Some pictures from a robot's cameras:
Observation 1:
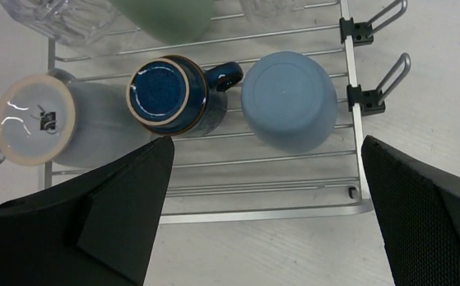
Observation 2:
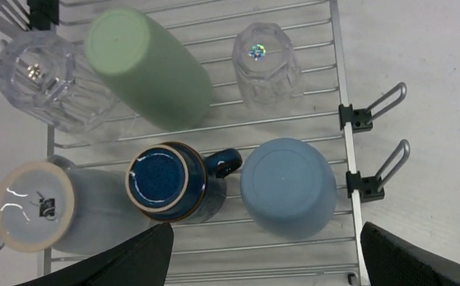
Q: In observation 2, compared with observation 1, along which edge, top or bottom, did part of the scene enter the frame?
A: Top
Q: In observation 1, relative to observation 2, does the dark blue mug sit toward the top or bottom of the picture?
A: Top
